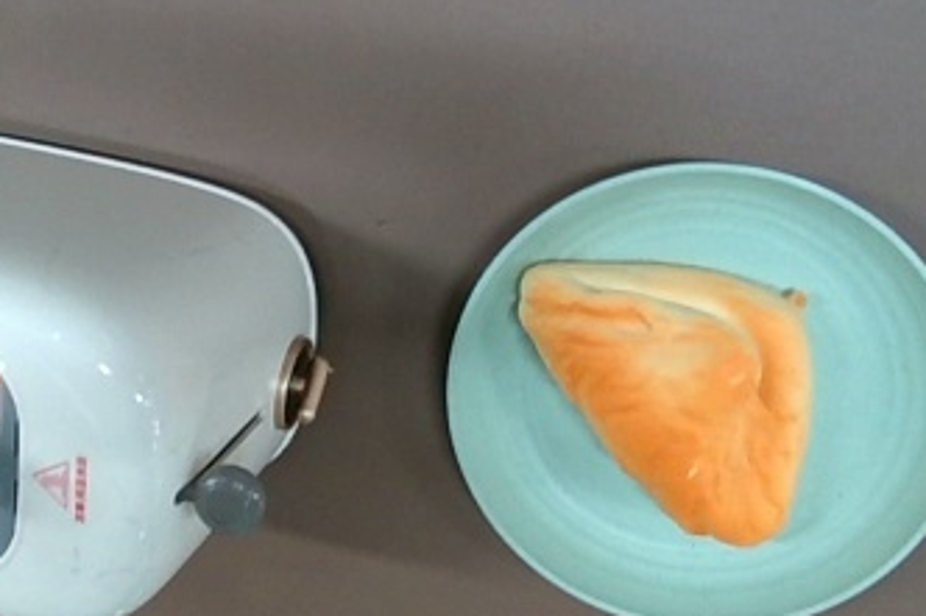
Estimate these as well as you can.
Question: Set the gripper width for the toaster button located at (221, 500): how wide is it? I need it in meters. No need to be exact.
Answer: ~0.02 m

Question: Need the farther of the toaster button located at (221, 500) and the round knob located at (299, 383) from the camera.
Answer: the round knob

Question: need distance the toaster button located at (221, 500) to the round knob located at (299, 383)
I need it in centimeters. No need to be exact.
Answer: ~10 cm

